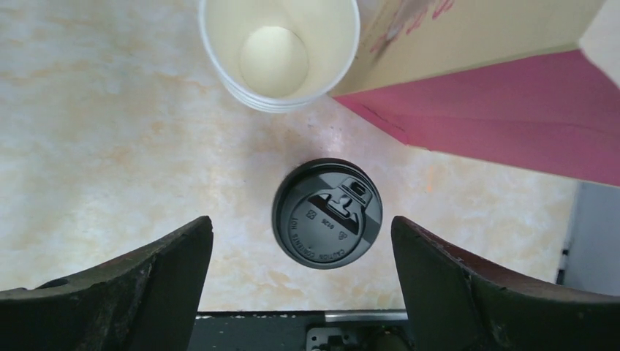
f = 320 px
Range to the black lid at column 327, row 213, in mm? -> 242 millimetres
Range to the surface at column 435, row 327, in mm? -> 98 millimetres
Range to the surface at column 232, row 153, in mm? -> 340 millimetres
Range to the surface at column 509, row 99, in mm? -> 130 millimetres
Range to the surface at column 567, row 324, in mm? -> 50 millimetres
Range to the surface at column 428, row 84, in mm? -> 160 millimetres
